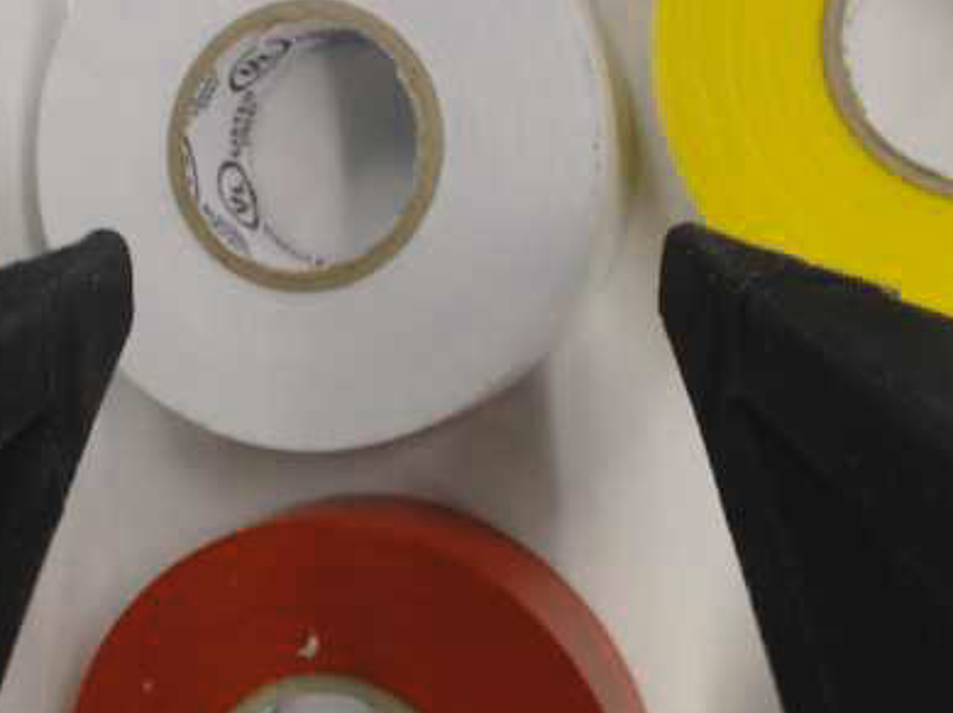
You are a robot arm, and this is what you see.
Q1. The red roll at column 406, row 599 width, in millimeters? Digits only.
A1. 22

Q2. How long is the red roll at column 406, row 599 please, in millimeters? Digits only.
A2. 59

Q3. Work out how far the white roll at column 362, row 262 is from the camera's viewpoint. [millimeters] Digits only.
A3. 185

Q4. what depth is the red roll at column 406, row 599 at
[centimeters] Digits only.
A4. 19

